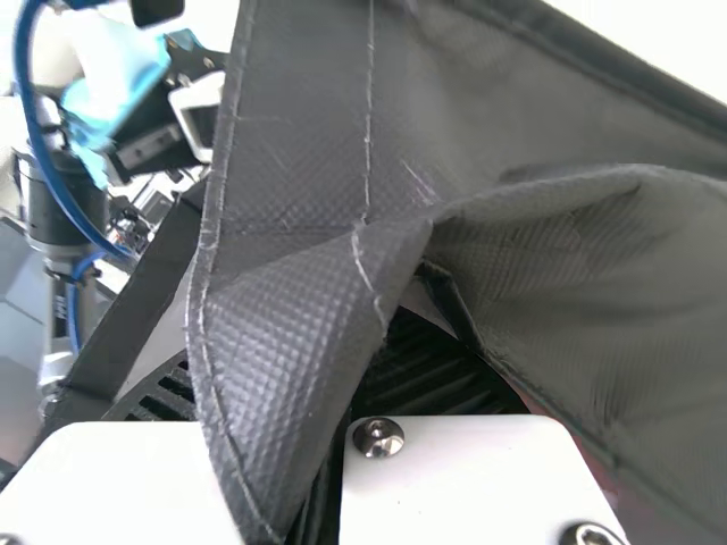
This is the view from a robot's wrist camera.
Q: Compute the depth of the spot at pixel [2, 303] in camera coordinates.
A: 195.7 cm.
